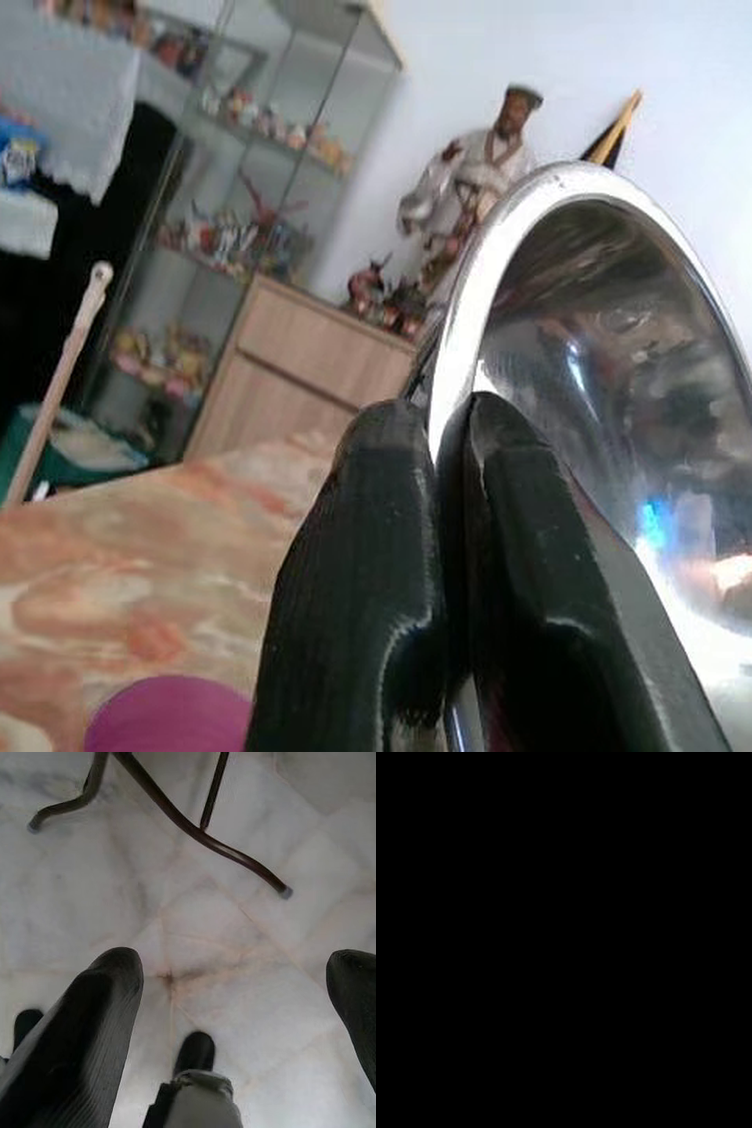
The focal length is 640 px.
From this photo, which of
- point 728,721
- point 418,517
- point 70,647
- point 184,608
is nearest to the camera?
point 418,517

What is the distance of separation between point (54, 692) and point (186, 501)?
10.59 inches

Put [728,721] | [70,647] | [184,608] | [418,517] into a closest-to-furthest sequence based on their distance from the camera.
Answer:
[418,517] → [728,721] → [70,647] → [184,608]

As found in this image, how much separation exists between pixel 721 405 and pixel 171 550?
440 millimetres

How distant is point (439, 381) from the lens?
0.306ft

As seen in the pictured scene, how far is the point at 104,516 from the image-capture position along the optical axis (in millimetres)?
517

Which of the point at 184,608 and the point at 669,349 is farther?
the point at 184,608

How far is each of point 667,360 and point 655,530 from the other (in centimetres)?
5.2

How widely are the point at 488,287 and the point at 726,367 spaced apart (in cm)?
12.1

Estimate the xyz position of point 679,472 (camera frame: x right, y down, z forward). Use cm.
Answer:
(9.3, 3.0, 19.3)

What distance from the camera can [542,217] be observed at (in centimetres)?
12.0

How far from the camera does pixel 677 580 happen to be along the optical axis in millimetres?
190

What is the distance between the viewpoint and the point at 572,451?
0.583 ft

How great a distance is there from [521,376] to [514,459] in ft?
0.310

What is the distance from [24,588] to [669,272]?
40.9cm

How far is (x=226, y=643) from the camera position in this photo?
43.3 cm

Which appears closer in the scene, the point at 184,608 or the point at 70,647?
the point at 70,647

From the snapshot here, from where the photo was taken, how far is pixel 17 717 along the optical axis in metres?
0.310

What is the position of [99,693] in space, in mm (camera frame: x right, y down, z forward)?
(-148, 171, 344)

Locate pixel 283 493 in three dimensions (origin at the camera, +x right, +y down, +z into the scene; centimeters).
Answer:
(-10.5, 13.4, 72.4)

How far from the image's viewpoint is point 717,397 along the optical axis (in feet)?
0.616

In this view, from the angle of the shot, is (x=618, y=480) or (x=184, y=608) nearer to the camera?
(x=618, y=480)

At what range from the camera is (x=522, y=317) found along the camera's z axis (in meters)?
0.163
